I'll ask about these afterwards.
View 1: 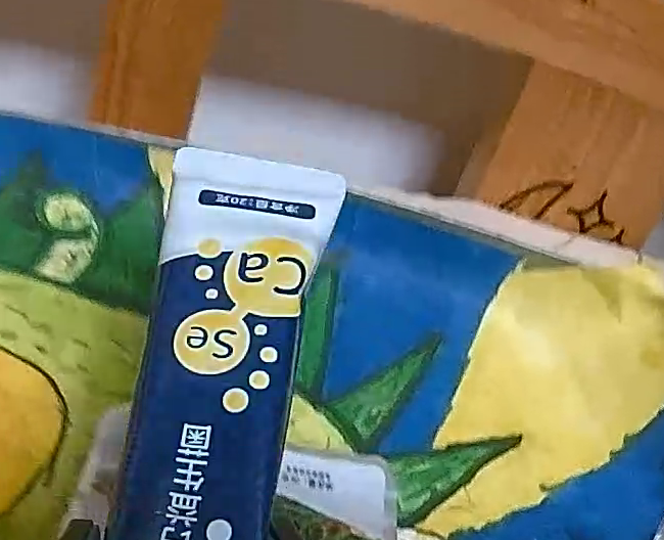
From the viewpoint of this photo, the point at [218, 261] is 16 cm away.
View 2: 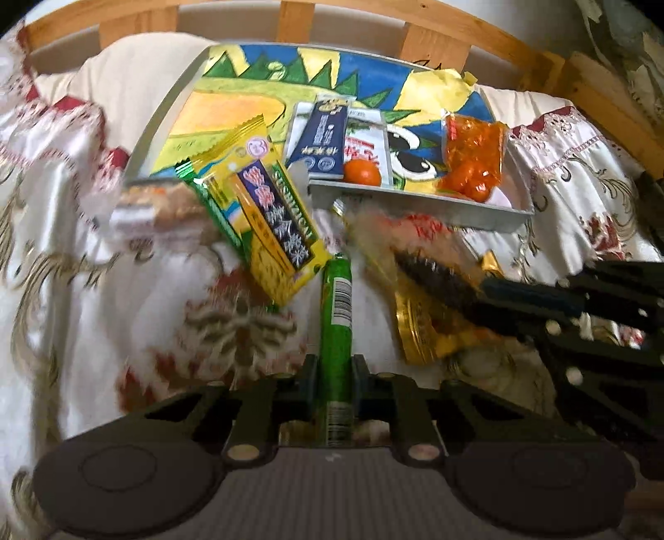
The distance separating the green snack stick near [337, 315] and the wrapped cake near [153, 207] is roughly 13 cm.
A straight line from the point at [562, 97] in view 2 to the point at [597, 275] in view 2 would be 56 cm long.
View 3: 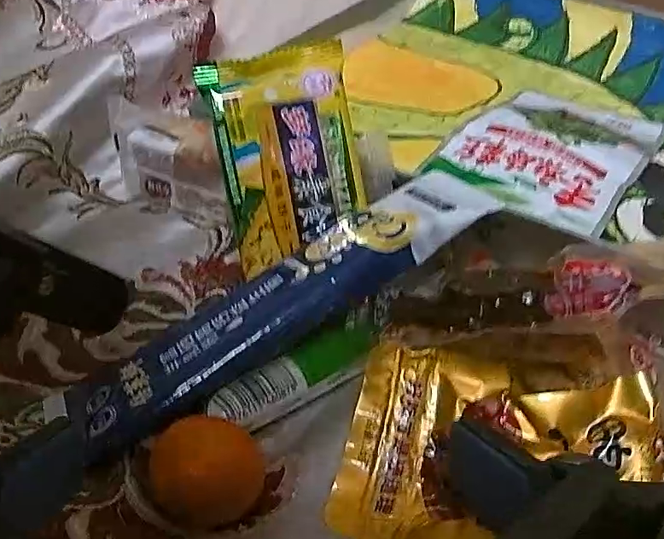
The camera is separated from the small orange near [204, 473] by 17 cm.
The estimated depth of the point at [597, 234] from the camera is 26 cm.
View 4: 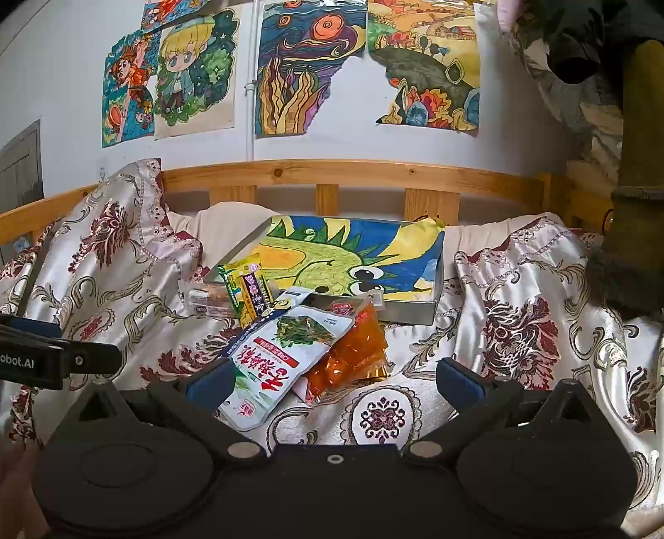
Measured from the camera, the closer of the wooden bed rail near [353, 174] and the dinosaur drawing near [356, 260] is the dinosaur drawing.
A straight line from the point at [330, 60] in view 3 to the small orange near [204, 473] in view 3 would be 16 cm long.
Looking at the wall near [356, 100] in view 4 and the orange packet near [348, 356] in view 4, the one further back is the wall.
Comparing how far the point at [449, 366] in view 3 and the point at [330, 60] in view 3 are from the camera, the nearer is the point at [449, 366] in view 3.
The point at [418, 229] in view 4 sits 55 cm from the camera.
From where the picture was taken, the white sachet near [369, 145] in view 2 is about 26 cm away.
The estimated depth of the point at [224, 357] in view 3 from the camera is 20 cm.
